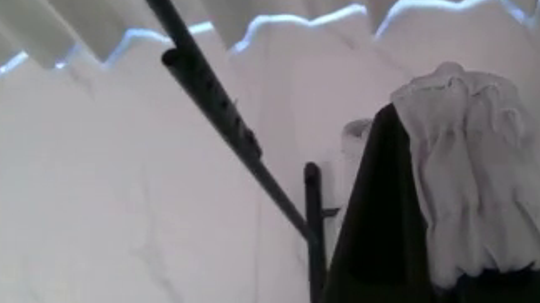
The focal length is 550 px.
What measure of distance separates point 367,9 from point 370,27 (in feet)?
0.207

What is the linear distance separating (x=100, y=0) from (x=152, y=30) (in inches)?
6.43

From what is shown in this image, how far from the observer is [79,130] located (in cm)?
157.5

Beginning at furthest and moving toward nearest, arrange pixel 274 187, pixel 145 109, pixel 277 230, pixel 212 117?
pixel 145 109 → pixel 277 230 → pixel 274 187 → pixel 212 117

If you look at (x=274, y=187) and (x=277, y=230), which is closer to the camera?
(x=274, y=187)

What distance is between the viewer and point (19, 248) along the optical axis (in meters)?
1.457

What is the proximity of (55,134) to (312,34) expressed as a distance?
29.37 inches

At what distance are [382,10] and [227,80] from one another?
18.33 inches

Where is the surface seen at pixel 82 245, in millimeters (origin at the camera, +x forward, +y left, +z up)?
(1416, 438, -225)

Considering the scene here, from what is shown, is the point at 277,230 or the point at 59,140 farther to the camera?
the point at 59,140

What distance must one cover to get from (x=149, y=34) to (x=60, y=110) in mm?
320

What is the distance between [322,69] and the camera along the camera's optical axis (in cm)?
147.1

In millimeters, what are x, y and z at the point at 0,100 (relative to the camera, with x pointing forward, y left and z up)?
(1692, 747, 147)

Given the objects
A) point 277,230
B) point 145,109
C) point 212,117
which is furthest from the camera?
point 145,109

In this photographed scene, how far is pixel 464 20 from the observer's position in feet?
4.665

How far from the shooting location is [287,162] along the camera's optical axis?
4.507 feet

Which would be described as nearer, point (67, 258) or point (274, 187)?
point (274, 187)

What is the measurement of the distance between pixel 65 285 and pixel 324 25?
0.926 m

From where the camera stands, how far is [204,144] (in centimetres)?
145.7

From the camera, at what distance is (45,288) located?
1.391m

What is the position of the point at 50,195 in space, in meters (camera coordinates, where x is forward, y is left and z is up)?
(1.503, 0.542, -0.110)

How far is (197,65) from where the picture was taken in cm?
64.5

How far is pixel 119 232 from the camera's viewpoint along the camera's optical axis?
140.7 centimetres
